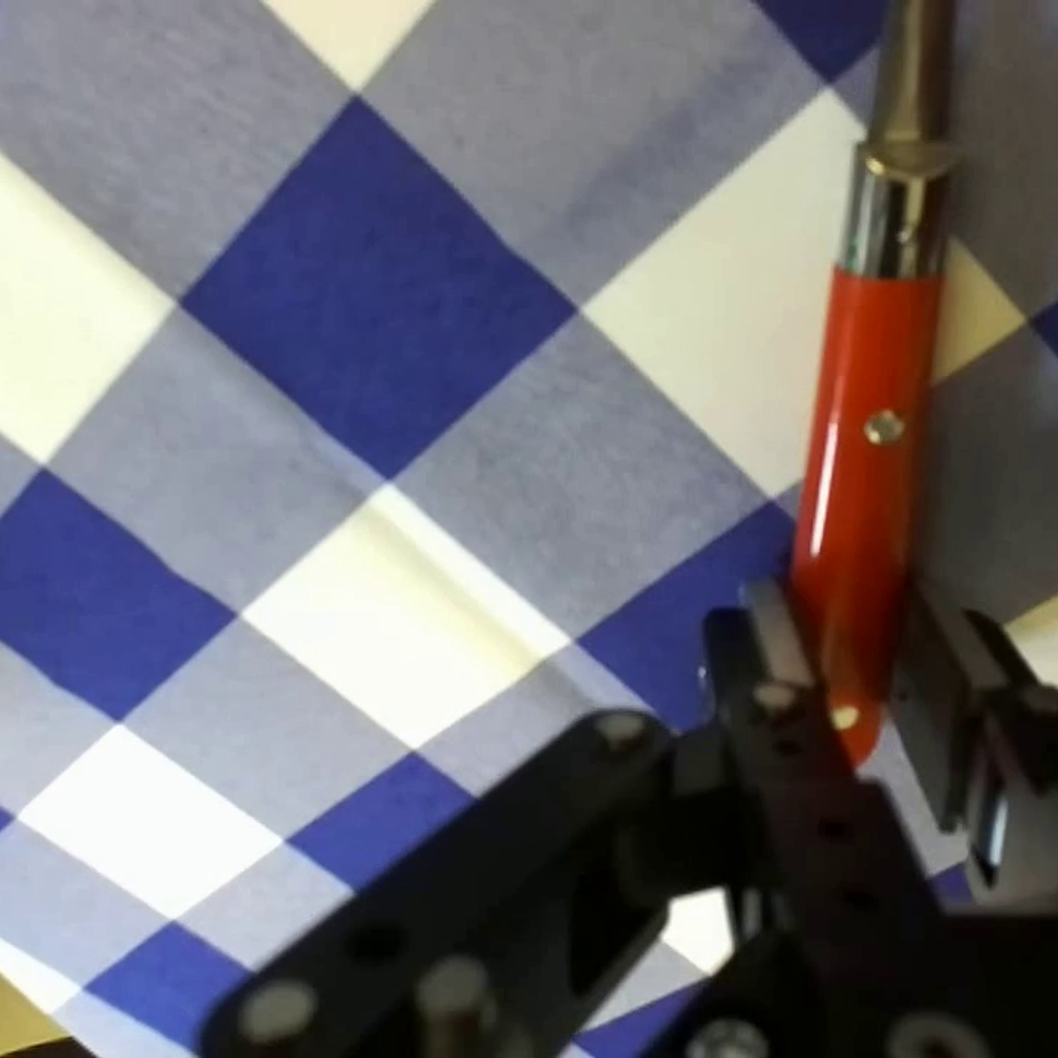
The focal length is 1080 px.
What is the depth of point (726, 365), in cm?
15.6
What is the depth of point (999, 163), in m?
0.137
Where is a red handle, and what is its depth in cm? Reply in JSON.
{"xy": [880, 318], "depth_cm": 13.8}
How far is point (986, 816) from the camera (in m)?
0.128
